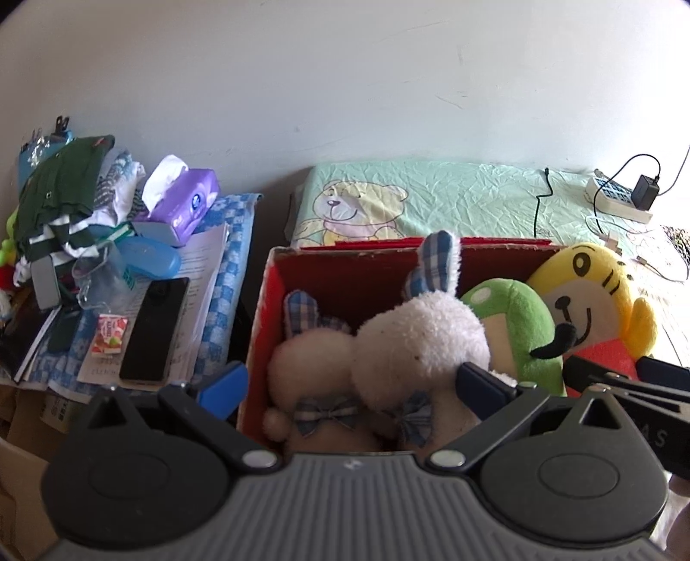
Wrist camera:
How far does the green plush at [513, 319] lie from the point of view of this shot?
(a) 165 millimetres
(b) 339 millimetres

a

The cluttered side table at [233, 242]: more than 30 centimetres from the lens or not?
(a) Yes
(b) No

a

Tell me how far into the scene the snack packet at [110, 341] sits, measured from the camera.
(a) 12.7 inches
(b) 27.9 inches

a

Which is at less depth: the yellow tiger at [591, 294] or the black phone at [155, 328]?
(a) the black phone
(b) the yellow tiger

b

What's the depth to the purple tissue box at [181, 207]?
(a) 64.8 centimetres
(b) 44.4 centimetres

b

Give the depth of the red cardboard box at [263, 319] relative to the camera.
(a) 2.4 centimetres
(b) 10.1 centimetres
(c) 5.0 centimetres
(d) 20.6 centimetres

d

